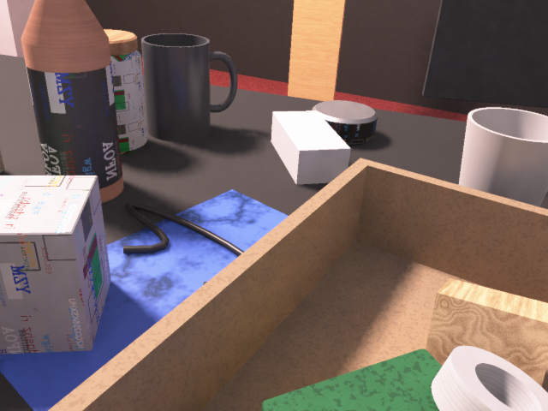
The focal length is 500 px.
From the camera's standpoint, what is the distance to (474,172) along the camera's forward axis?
1.326 ft

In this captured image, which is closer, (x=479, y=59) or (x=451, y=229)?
(x=451, y=229)

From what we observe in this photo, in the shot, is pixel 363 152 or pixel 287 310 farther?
pixel 363 152

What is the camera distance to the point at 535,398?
9.29 inches

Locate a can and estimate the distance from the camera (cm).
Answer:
(349,120), 61.7 cm

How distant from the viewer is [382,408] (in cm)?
24.1

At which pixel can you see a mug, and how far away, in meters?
[181,86], 0.584 meters

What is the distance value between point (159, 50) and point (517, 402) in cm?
48.6

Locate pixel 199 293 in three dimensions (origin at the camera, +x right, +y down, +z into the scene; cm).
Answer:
(-3.7, 4.4, 25.2)

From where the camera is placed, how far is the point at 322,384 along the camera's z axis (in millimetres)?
252

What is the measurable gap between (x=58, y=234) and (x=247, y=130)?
1.369ft

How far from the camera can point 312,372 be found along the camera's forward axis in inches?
11.99

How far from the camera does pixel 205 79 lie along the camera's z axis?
1.975ft

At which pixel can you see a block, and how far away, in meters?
(491, 325), 0.275 meters

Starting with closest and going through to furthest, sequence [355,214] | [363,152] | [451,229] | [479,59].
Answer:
[451,229] → [355,214] → [479,59] → [363,152]

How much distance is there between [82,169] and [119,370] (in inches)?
11.26

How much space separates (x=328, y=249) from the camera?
14.97 inches

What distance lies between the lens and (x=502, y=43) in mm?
517

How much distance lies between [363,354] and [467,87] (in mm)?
349

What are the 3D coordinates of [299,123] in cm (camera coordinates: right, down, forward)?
(2.9, -9.4, 58.0)
